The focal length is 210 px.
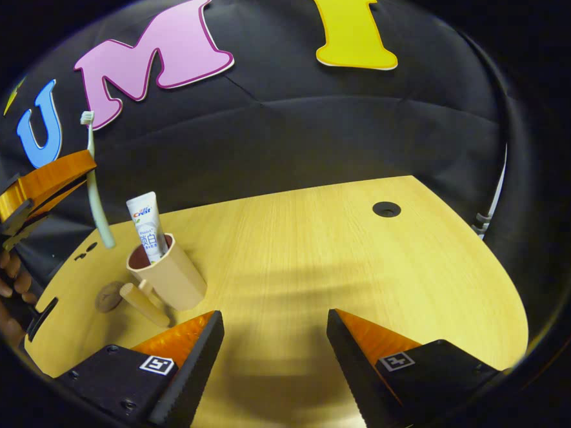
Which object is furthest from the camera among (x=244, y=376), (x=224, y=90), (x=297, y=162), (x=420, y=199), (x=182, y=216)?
(x=182, y=216)

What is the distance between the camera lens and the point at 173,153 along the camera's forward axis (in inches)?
14.99

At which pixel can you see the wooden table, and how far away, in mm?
[309,262], 269 mm

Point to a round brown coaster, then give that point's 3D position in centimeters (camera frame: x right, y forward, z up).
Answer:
(109, 296), at (-33.1, 25.4, -17.6)

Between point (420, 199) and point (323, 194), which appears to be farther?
point (323, 194)

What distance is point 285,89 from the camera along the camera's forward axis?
31.2 cm

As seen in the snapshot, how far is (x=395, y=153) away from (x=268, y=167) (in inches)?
11.51

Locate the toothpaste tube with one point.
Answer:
[148, 226]

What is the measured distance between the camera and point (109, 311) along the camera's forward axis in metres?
0.223

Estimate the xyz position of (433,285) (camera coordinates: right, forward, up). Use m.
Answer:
(0.178, 0.185, -0.092)

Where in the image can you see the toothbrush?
(99,211)

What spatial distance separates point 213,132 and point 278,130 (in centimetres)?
12.7

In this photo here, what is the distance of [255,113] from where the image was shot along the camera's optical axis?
1.122ft

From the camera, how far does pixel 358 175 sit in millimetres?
447

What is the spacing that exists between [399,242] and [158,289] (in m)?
0.328

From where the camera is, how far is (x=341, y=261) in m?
0.257

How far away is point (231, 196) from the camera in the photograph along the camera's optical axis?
19.18 inches

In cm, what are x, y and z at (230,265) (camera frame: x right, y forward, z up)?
(-8.2, 29.0, -8.7)

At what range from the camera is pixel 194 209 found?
1.630 feet

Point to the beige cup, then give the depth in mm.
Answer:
(170, 278), 200 mm

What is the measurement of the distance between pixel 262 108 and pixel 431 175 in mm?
443

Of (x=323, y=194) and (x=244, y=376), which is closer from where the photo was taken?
(x=244, y=376)
